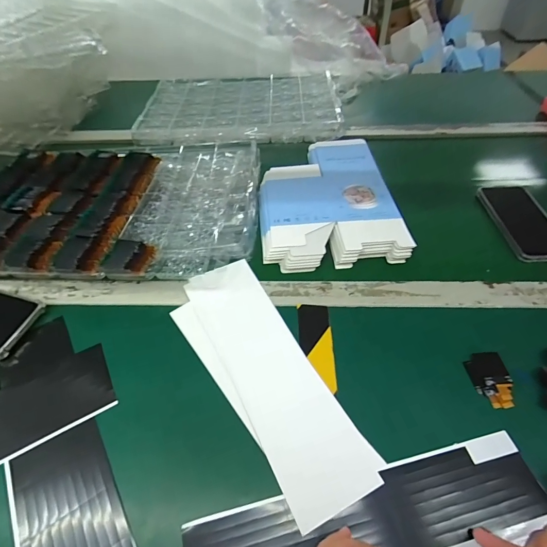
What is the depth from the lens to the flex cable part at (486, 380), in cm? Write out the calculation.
Edges: (477, 353), (507, 409)
Real size across the view ~ 6.8 cm
Apparent size = sqrt((507 - 477)**2 + (409 - 353)**2) = 64 px
Focal length ~ 340 px
Distance = focal length * real size / apparent size = 340 * 6.8 / 64 = 36.1 cm
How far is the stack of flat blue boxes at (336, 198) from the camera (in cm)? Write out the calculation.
Edges: (261, 243), (415, 243)
Real size across the view ~ 26.0 cm
Apparent size = 415 - 261 = 154 px
Distance = focal length * real size / apparent size = 340 * 26.0 / 154 = 57.4 cm
